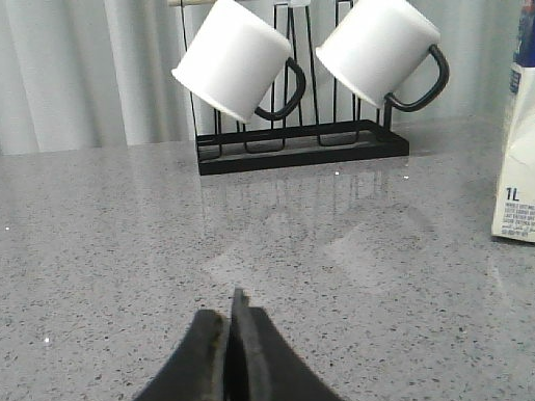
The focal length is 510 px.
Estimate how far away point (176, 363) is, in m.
0.087
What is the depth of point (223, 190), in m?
0.496
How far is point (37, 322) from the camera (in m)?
0.302
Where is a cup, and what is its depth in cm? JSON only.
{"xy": [237, 54], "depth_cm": 47.3}
